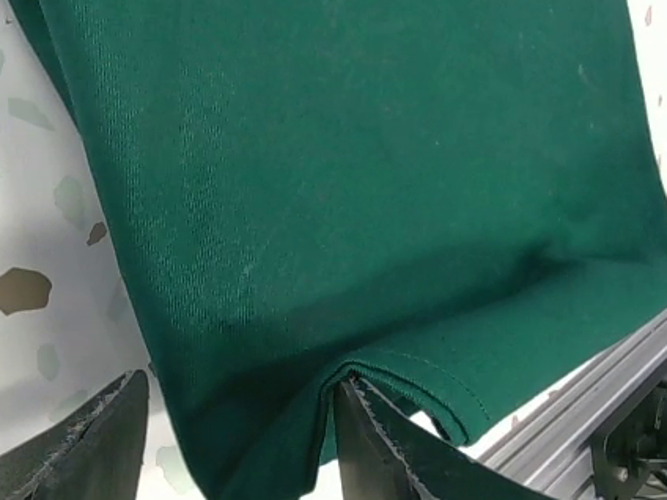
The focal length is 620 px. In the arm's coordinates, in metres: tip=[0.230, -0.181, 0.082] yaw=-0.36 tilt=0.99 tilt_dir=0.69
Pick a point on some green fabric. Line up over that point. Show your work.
Green fabric: at (357, 112)
Where the gripper would land: (188, 362)
Error right in the image ~ 0.068 m
Error up in the image ~ 0.079 m
Image right, in the arm's axes = (cos(yaw), sin(yaw)) = (cos(-0.36), sin(-0.36)) = (0.936, -0.352)
Image up, in the arm's axes = (-sin(yaw), cos(yaw)) = (0.352, 0.936)
Move = error right * image right + error up * image up = 0.068 * (0.936, -0.352) + 0.079 * (0.352, 0.936) = (0.091, 0.050) m
New position = tip + move = (0.230, -0.181) + (0.091, 0.050) = (0.321, -0.131) m
Distance to move = sqrt(0.091**2 + 0.050**2) = 0.104 m
Lined up before the move (within 0.02 m)? 0.104 >= 0.02, so no
